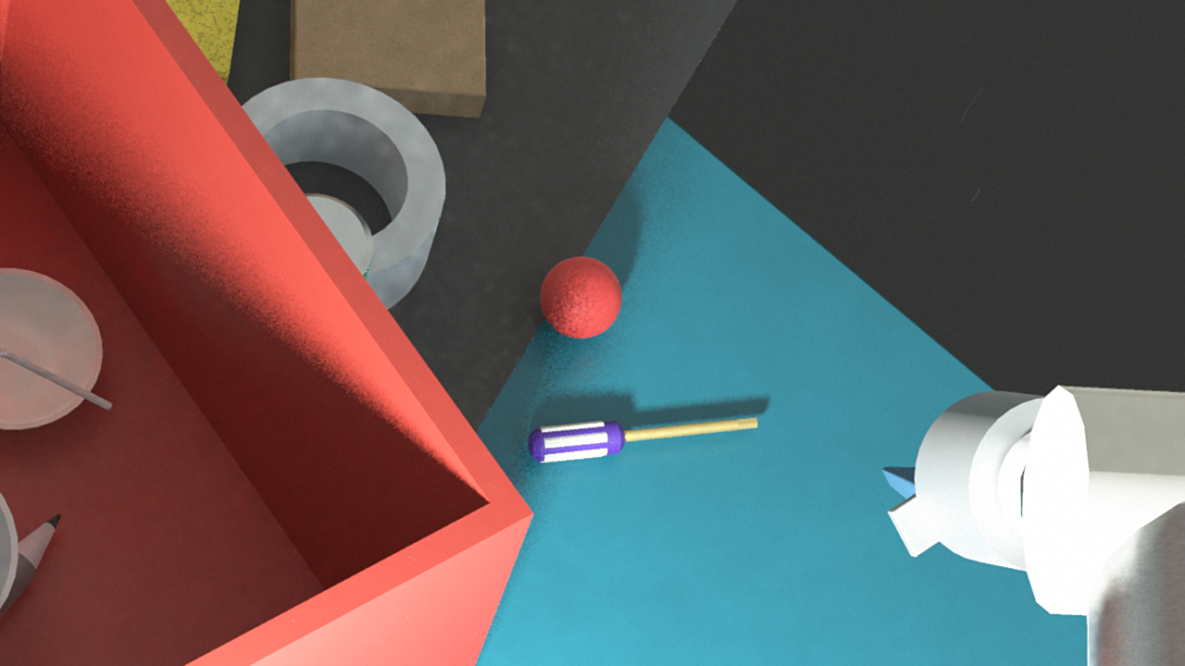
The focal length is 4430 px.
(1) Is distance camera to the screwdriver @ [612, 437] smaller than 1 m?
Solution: nope
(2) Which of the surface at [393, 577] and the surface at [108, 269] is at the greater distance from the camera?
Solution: the surface at [108, 269]
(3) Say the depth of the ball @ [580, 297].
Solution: ~2.14 m
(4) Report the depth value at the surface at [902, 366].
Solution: ~2.20 m
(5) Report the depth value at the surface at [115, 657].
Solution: ~2.04 m
